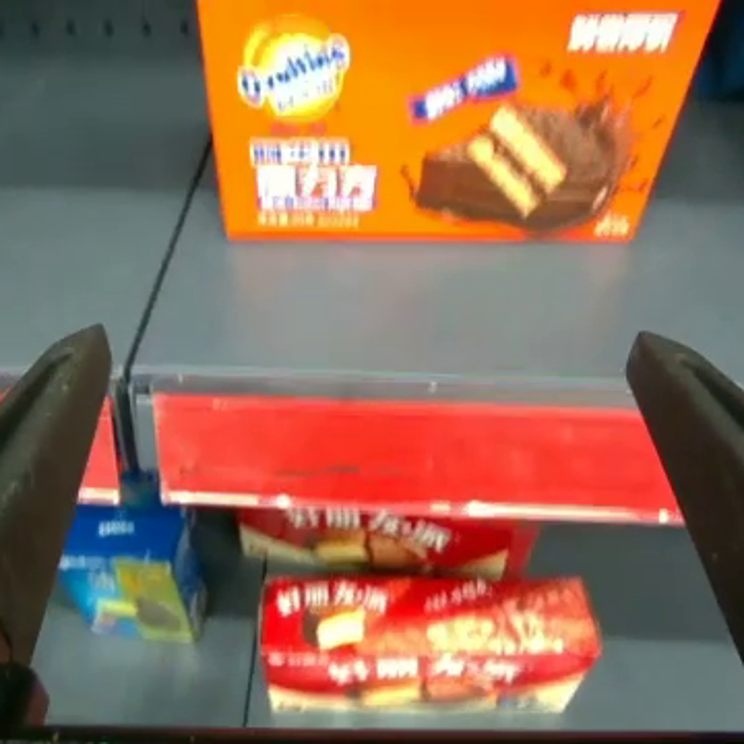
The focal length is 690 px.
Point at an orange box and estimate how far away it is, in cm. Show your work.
Pixel: (422, 116)
Endpoints: (211, 120), (674, 120)
Size in the image = 674 - 211 = 463 px
Real size: about 18.5 cm
Distance = focal length * real size / size in the image = 690 * 18.5 / 463 = 27.6 cm
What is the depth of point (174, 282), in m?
0.29
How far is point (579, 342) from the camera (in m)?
0.26
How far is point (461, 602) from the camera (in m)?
0.50
